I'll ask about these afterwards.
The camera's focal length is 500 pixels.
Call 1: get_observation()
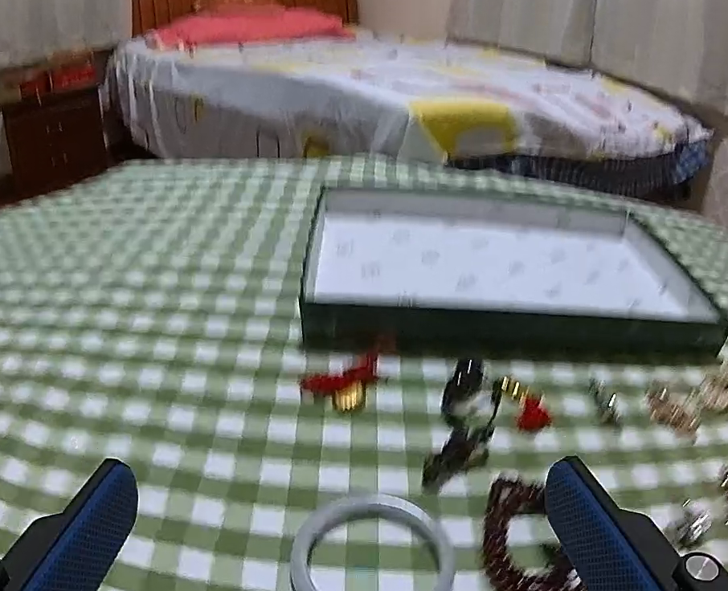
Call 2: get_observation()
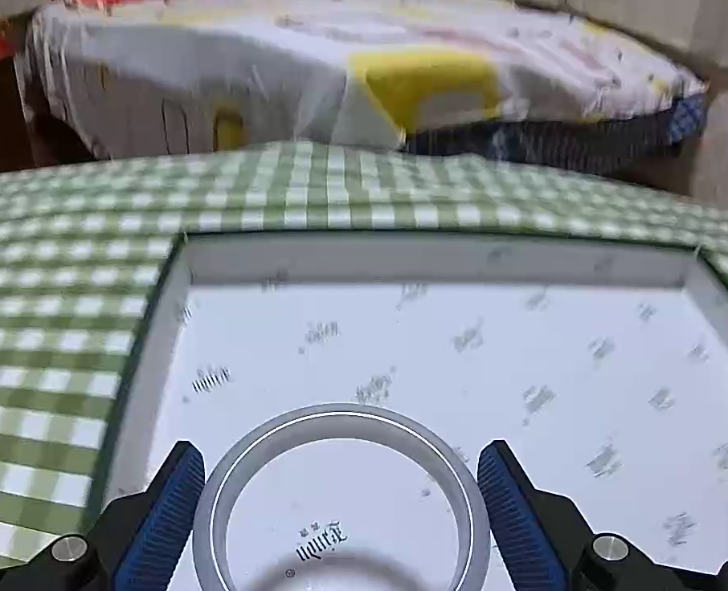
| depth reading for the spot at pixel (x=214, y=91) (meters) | 0.61 |
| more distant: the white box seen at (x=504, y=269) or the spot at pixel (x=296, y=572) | white box seen at (x=504, y=269) |
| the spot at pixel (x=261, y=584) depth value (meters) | 0.14 |
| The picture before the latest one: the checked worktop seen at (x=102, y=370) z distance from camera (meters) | 0.28 |
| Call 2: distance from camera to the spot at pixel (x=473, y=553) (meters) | 0.10 |
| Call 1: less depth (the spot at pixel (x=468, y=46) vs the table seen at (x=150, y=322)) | table seen at (x=150, y=322) |
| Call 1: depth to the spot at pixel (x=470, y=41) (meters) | 2.12 |
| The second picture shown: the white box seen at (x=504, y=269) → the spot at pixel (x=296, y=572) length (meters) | 0.20 |
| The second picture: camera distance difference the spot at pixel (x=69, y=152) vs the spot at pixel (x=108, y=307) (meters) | 1.43 |
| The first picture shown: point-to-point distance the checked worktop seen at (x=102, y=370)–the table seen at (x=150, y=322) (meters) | 0.06 |
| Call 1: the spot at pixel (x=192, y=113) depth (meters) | 1.29 |
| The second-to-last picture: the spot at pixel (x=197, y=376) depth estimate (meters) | 0.29 |
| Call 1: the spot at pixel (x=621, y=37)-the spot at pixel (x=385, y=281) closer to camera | spot at pixel (x=385, y=281) |
